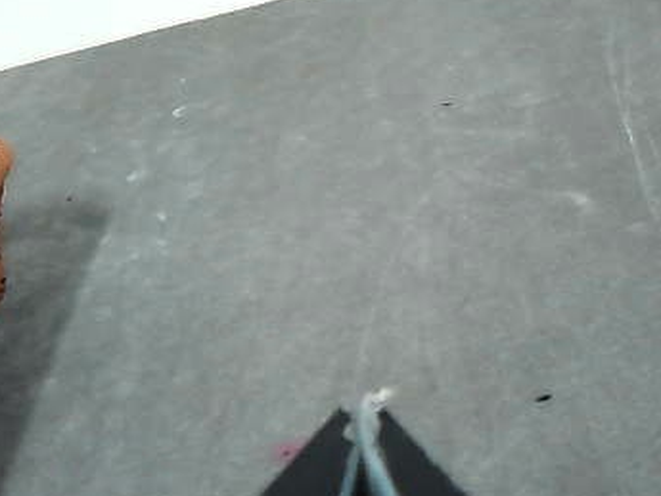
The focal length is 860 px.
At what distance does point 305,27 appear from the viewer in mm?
649

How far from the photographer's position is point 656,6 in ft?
1.71

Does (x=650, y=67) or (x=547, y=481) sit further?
(x=650, y=67)

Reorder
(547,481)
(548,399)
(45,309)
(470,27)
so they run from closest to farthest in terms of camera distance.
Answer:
(547,481) → (548,399) → (45,309) → (470,27)

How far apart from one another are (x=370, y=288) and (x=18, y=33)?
1.634 feet

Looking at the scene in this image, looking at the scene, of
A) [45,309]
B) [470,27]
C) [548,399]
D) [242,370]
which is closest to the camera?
[548,399]

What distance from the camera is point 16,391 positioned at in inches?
14.24

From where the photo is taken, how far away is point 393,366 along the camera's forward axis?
1.042ft

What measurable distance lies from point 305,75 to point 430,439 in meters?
0.34

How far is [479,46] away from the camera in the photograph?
540 millimetres

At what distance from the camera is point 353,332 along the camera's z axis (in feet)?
1.11

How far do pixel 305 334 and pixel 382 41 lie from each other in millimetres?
303

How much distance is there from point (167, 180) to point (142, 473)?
218mm

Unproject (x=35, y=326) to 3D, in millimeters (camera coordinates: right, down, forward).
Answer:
(-133, 36, 397)

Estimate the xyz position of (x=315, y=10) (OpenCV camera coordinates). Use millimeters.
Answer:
(-12, -186, 679)

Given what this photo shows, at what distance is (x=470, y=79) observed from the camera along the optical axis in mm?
503

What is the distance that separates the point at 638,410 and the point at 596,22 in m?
0.32

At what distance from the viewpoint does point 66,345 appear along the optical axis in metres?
0.38

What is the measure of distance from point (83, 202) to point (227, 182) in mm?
85

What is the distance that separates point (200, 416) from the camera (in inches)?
12.62

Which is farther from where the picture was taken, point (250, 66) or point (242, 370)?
point (250, 66)

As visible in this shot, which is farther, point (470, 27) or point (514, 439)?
point (470, 27)

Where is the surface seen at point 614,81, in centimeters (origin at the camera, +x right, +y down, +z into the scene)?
(15.1, -8.9, 45.7)
